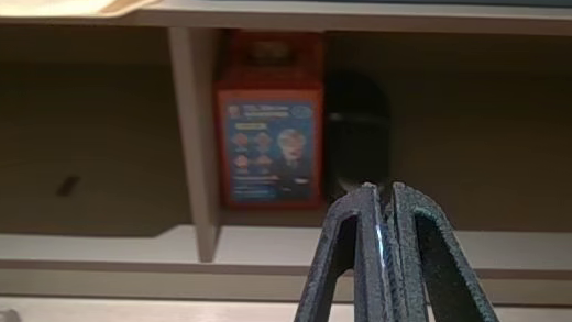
(1) Given the point at column 118, row 251 and the point at column 425, row 162, return the one closer to the camera.
Solution: point at column 118, row 251
(2) From where the camera sits, does the point at column 398, row 109 lie nearer than the point at column 128, row 286?
Solution: nope
(3) Find the depth of the point at column 287, row 23. I need it in mm. A rough figure will do. Digits only.
Solution: 735
(4) Using depth, how far is the point at column 425, row 162 from the point at column 398, row 109? I need it in mm. A rough figure will do. Digits only.
Solution: 147
(5) From the point at column 128, row 286, how far is the point at column 287, row 23? I need it in mm. A rough figure will do. Digits only.
Solution: 441
